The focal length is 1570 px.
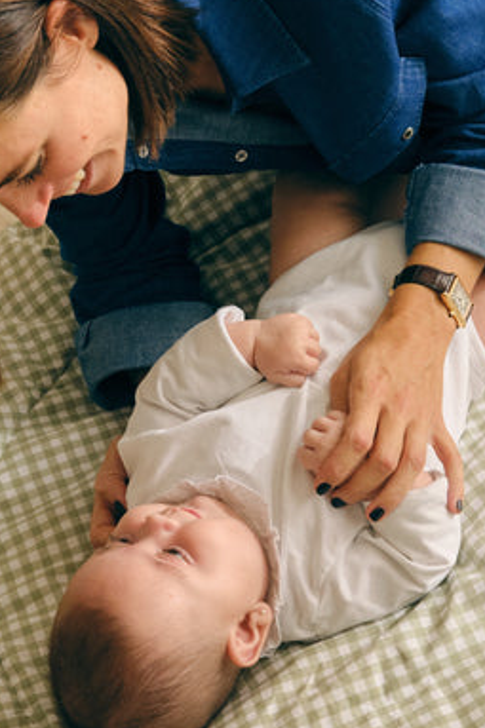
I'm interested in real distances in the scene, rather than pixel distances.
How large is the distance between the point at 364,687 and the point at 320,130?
1.64 feet

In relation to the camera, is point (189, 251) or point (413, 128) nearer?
point (413, 128)

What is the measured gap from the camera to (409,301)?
4.55 ft

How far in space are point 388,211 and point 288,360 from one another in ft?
0.80

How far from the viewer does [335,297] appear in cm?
145

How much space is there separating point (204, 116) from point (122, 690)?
0.51 m

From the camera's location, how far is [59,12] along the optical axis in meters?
1.16

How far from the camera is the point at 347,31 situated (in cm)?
134

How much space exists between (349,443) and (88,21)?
41 centimetres

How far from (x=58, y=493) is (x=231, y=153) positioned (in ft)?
1.23

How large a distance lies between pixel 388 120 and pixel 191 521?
0.40 meters

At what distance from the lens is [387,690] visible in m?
1.34

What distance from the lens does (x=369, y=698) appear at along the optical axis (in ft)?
4.36

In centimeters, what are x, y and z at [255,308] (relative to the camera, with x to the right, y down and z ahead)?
(1, -6, 161)

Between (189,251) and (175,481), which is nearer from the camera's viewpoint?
(175,481)

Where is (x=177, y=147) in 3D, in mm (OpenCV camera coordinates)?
(-60, -199, 1440)

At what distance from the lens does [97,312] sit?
1.59m

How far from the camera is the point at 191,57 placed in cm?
133

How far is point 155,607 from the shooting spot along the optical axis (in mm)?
1289

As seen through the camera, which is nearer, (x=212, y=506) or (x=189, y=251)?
(x=212, y=506)

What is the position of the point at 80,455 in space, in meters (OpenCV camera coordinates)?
(-0.16, 0.09, 1.57)
